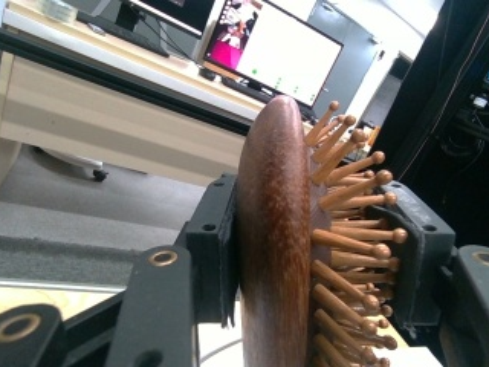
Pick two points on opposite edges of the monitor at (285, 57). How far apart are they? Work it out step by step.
True span ≈ 61.4 cm
Edges: (215, 22), (326, 77)
Span in pixels = √((326 − 215)² + (77 − 22)²) = 124 px
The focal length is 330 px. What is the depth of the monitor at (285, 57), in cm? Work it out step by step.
Depth = focal length × true span / span in pixels = 330 × 61.4 / 124 = 163.4 cm
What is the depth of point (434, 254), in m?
0.079
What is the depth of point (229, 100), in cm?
127.8
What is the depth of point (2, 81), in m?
0.998
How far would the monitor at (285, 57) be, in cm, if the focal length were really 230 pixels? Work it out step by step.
Depth = focal length × true span / span in pixels = 230 × 61.4 / 124 = 113.9 cm
